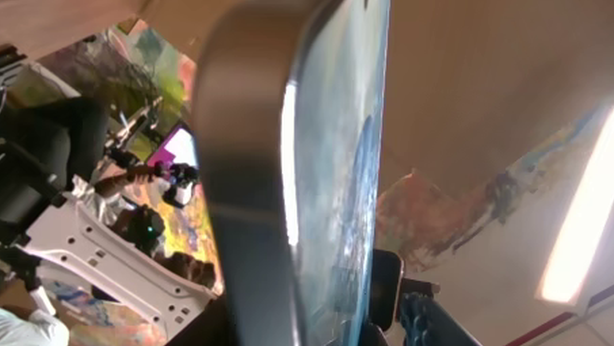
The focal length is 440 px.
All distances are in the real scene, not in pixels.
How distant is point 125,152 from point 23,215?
1.820m

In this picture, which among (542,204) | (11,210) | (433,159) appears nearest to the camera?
(11,210)

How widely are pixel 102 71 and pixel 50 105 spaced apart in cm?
70.2

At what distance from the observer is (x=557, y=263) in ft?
8.478

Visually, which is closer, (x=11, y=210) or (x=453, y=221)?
(x=11, y=210)

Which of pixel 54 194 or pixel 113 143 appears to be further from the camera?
pixel 113 143

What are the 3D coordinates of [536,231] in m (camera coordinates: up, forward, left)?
(-0.435, 3.182, -1.710)

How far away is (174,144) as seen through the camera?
250.8cm

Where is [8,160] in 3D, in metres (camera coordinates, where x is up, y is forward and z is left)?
(0.012, 0.445, 0.292)

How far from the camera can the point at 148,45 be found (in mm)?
2352

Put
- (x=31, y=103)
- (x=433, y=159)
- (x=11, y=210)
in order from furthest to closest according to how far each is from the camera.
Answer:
(x=31, y=103)
(x=433, y=159)
(x=11, y=210)

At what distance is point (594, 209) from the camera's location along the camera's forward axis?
2.472 meters

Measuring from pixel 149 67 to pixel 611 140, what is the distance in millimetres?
2675

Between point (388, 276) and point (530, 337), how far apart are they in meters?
3.574

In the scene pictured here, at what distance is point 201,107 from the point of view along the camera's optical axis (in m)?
0.048

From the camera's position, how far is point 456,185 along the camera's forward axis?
3.107 ft

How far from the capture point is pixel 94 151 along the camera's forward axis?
1.761 m

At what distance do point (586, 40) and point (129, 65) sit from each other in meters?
2.224

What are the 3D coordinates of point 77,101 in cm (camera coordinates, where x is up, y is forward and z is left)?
(27.5, 171.0, 87.0)

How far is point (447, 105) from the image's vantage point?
0.860 metres

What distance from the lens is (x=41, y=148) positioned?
4.734 feet

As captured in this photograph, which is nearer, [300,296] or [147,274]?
[300,296]

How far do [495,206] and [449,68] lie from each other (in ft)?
8.978
